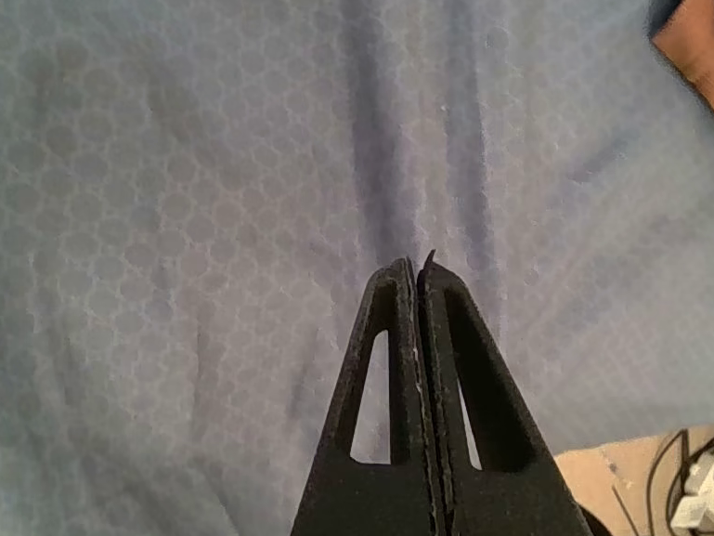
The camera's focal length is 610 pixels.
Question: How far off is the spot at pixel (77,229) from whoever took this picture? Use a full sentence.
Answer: Along the camera's viewing axis, the spot at pixel (77,229) is 144 mm out.

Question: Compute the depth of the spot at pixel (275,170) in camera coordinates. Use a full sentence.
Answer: As far as I can tell, the spot at pixel (275,170) is 171 mm from the camera.

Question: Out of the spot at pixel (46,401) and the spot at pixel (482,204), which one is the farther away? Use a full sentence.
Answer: Seen from the camera, of the spot at pixel (46,401) and the spot at pixel (482,204) the further one is the spot at pixel (482,204).

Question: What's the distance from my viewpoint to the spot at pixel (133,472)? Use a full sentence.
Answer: The spot at pixel (133,472) is at a depth of 161 mm.

